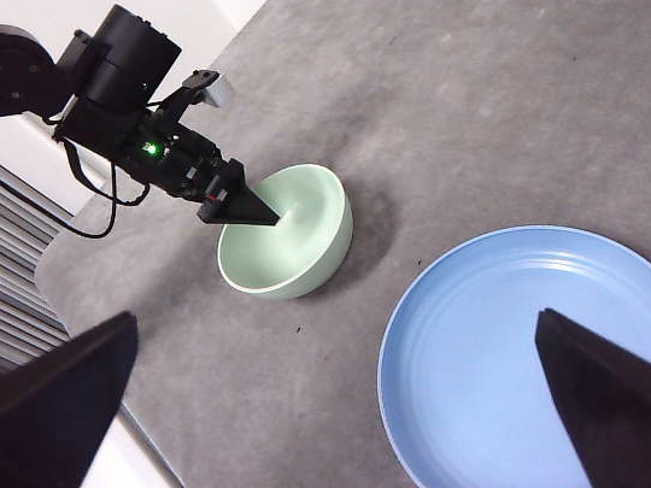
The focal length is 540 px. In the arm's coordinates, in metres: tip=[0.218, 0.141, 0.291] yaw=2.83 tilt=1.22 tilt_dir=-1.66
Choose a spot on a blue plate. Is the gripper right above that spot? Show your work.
Blue plate: at (496, 356)
Spot straight below the gripper: below the picture
Gap right in the picture: about -0.022 m
Gap up in the picture: about 0.121 m
Picture right, in the arm's axes = (cos(yaw), sin(yaw)) = (cos(2.83), sin(2.83)) = (-0.952, 0.307)
Picture up, in the arm's axes = (-sin(yaw), cos(yaw)) = (-0.307, -0.952)
Move = gap right * picture right + gap up * picture up = -0.022 * (-0.952, 0.307) + 0.121 * (-0.307, -0.952) = (-0.016, -0.122) m
Goal = tip + move = (0.218, 0.141) + (-0.016, -0.122) = (0.202, 0.019) m
Distance to move = sqrt((-0.016)^2 + (-0.122)^2) = 0.123 m
Lined up (within 0.02 m)? 0.123 >= 0.02, so no
